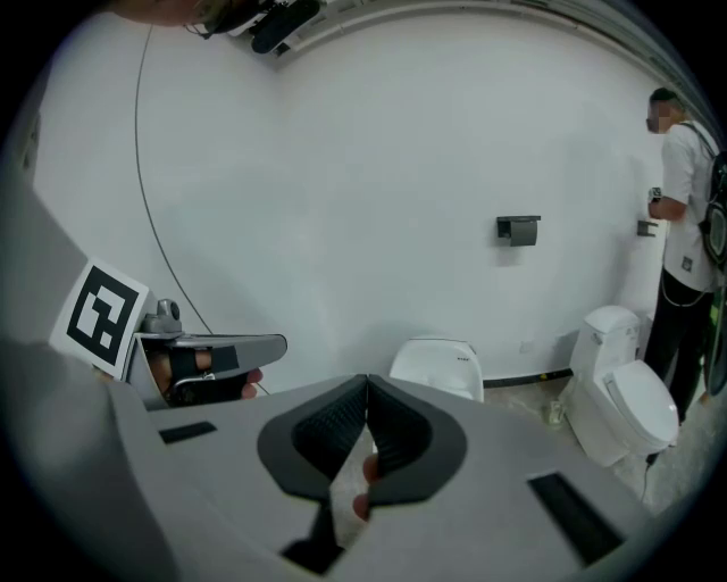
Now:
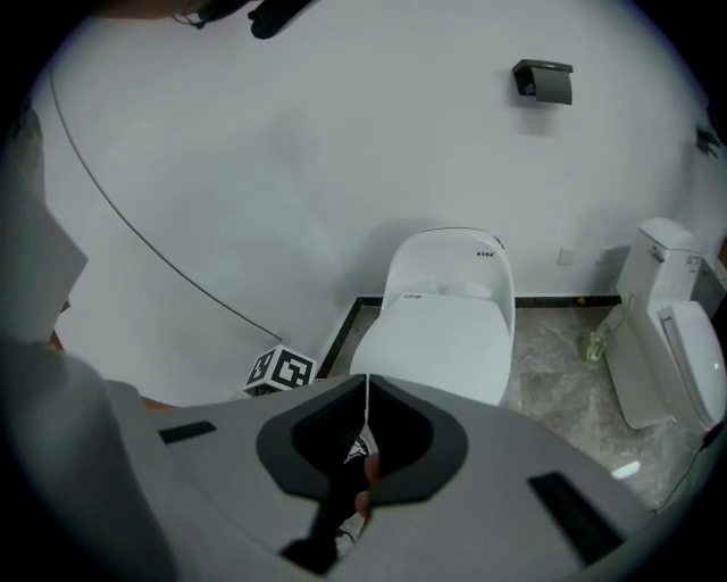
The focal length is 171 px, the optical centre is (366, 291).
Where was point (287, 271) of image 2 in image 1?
[300, 353]
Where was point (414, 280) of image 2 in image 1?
[409, 374]
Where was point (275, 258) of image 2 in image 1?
[292, 341]
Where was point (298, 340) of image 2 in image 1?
hidden
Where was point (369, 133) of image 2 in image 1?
[384, 256]
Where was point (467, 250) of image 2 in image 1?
[449, 356]
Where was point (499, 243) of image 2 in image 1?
[472, 351]
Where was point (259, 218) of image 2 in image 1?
[286, 306]
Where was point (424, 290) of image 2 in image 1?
[416, 382]
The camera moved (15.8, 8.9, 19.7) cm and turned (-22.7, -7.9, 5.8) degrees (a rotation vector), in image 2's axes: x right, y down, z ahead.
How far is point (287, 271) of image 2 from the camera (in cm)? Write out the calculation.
Match in image 1: (300, 353)
Lens distortion: small
Corrected for the turn = (300, 353) rotated by (22.7, 7.9, -5.8) degrees = (332, 286)
Parallax in x = 332 - 287 = 45 px
Pixels from centre = 332 - 366 = -34 px
Depth = (focal length * move right - pixels from centre * move ahead) / parallax = (171 * 15.8 - (-34) * 19.7) / 45 = (2701.8 - (-669.8)) / 45 = 3371.6 / 45 = 74.9 cm
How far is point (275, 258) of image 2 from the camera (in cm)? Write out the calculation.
Match in image 1: (292, 341)
Lens distortion: too large to triangulate
Depth by eye ≈ 69.8 cm
